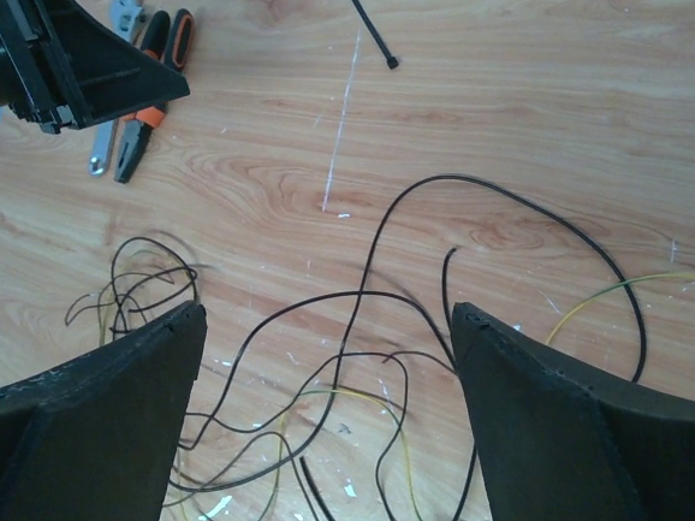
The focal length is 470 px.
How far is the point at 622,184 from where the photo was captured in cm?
29.3

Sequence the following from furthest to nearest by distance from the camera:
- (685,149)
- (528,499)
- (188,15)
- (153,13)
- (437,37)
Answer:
(153,13) > (188,15) > (437,37) > (685,149) > (528,499)

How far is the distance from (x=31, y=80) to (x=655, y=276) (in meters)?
0.36

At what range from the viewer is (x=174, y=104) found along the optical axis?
0.48 metres

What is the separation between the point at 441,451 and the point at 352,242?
0.16 meters

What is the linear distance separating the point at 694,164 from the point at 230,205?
0.34 m

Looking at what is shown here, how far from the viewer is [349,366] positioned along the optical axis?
0.34m

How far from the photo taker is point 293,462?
334mm

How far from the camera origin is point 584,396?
7.8cm

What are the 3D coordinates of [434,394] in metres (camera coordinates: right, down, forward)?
(0.056, 0.087, 0.307)

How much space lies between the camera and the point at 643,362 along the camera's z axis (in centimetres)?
26.6

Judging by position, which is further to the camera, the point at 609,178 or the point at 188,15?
the point at 188,15

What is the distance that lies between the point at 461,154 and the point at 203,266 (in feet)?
0.78

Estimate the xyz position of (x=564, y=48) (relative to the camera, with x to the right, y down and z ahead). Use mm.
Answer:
(152, -149, 329)

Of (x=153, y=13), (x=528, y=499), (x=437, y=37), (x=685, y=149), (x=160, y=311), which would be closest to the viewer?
(x=528, y=499)

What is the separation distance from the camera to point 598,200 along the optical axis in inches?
11.67

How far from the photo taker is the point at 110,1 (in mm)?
587

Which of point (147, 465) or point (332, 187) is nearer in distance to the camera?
point (147, 465)

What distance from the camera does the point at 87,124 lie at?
270 millimetres

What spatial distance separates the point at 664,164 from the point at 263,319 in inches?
11.52

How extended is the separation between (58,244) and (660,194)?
0.56 metres

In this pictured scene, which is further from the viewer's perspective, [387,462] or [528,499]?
[387,462]

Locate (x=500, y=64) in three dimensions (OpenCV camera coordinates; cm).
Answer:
(11.3, -14.5, 34.5)
